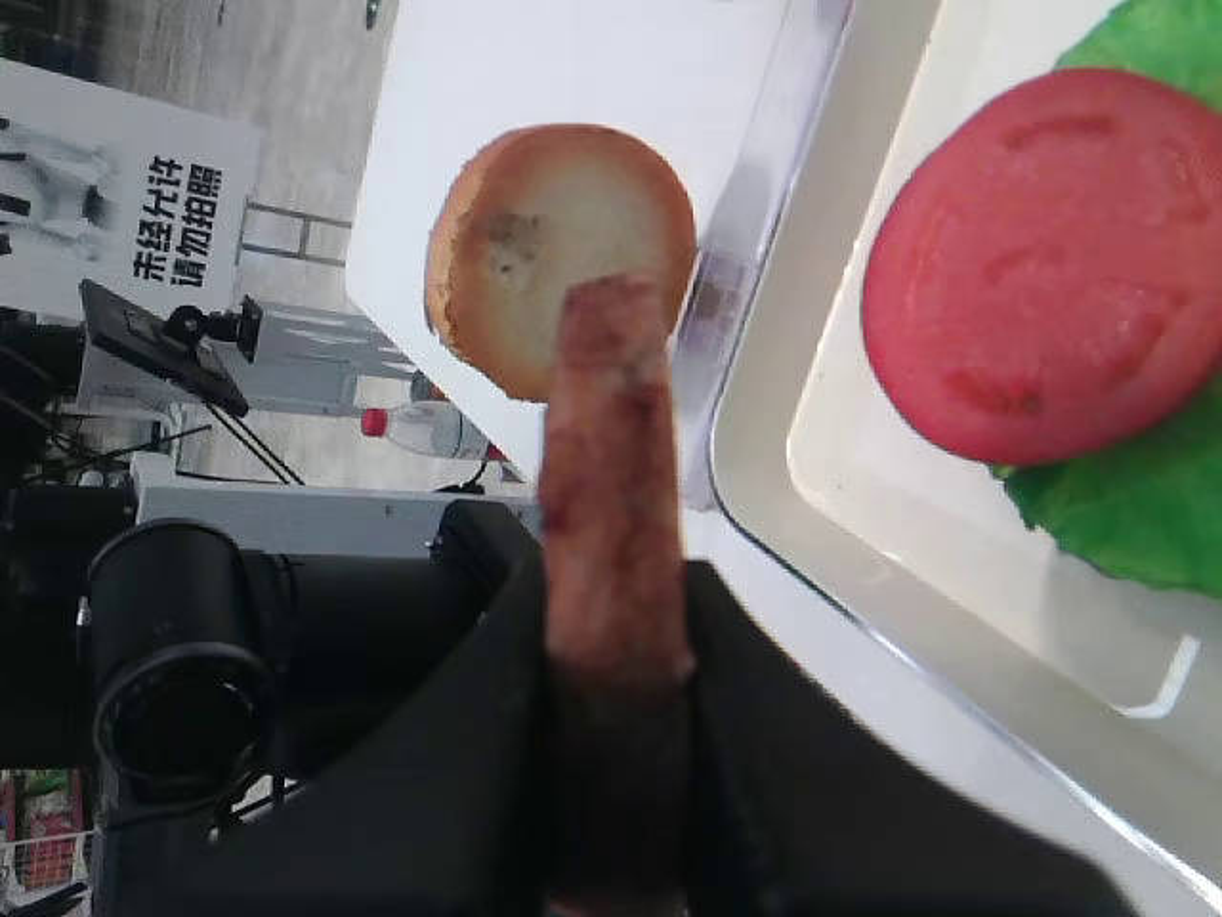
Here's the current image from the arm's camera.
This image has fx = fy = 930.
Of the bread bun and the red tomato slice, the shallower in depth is the red tomato slice.
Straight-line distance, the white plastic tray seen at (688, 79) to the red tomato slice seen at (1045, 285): 212 millimeters.
